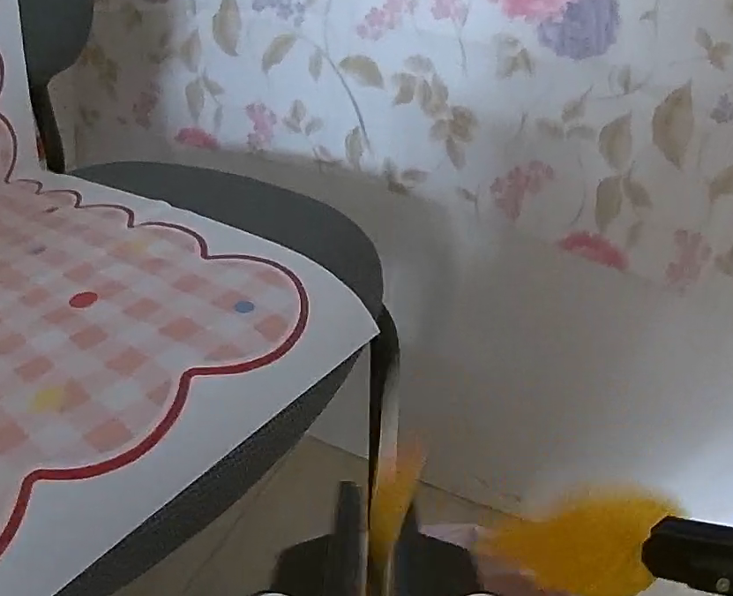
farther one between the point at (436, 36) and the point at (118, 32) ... The point at (118, 32)
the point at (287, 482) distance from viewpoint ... 756 mm
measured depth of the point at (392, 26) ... 518 mm
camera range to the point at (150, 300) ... 250 mm
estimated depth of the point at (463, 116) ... 533 mm
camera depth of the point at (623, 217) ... 506 mm
